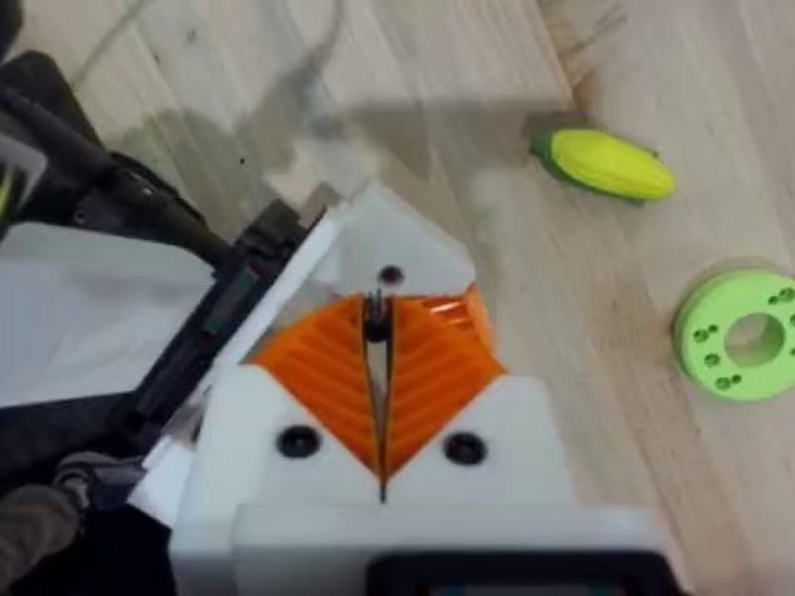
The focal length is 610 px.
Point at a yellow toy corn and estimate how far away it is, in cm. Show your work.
Pixel: (608, 163)
Endpoints: (532, 139), (675, 186)
Apparent size = sqrt((675 - 532)^2 + (186 - 139)^2) = 151 px
Physical size ≈ 9.2 cm
Depth = focal length * physical size / apparent size = 610 * 9.2 / 151 = 37.2 cm
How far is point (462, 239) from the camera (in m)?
0.41
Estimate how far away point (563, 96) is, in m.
0.38
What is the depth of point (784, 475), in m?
0.44
